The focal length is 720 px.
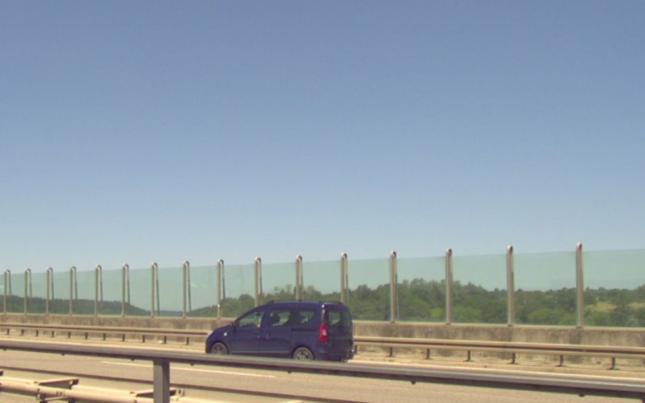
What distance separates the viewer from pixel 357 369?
65.6 ft

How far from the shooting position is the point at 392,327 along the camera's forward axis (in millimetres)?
17197

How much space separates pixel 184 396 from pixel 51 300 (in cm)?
2721

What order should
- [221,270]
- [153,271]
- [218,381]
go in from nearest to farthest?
[218,381], [221,270], [153,271]

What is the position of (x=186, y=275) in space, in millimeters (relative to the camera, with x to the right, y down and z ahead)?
(-5988, 3147, 31043)

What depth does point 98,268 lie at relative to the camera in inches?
1356

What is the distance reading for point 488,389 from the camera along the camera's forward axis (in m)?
14.9

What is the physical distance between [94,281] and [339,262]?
13957 mm

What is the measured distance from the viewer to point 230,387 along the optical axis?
45.0 feet

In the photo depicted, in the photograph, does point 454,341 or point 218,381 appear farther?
point 454,341

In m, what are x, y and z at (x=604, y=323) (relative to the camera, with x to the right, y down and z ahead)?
(8.14, 3.56, 22.55)

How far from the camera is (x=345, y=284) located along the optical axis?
88.6 feet

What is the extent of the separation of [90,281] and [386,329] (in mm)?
21709

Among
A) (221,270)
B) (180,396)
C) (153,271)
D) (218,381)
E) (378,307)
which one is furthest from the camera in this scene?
(153,271)

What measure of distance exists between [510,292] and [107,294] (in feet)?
63.1

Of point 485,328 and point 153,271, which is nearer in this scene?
point 485,328

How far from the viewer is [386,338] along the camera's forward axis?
1713 cm

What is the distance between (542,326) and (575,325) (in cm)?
97

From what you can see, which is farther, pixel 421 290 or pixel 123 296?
pixel 123 296

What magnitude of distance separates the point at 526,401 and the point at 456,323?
38.6 feet

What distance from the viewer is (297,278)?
27.9m

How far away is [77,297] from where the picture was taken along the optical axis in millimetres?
35017

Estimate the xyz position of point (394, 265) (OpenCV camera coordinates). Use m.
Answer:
(2.46, 2.24, 26.05)
